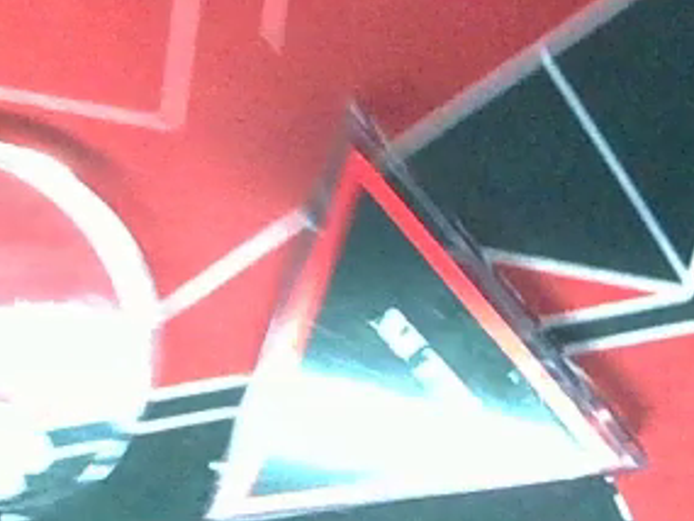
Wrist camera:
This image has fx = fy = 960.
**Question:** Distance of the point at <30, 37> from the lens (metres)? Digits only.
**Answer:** 0.14

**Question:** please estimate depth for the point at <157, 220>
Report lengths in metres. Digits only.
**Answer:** 0.15

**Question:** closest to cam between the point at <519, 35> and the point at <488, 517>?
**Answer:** point at <519, 35>

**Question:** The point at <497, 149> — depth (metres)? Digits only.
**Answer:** 0.14

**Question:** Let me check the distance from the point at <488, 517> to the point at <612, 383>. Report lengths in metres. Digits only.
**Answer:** 0.03

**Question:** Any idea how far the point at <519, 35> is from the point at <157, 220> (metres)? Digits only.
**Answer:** 0.06

